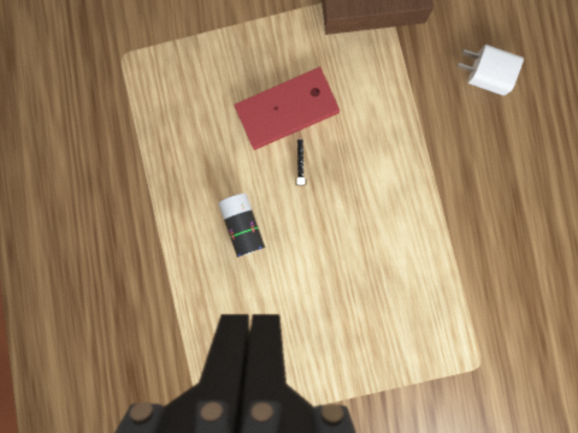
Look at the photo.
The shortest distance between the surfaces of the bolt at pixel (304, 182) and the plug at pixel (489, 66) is 15 centimeters.
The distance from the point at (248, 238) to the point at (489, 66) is 25 centimeters.
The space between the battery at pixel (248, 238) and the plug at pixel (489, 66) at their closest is 22 centimeters.
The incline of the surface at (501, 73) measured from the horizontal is 1 deg.
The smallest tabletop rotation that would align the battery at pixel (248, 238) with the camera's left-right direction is 70 deg.
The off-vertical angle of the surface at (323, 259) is 90 deg.
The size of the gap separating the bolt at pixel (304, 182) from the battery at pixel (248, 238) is 4 centimeters.
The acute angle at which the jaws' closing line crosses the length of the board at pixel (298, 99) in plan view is 24 deg.
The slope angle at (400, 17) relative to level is 89 deg.
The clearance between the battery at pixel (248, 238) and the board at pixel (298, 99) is 4 centimeters.
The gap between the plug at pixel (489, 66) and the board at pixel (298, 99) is 11 centimeters.
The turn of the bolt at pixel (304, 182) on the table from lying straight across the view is 89 deg.
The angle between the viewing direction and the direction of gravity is 3 deg.
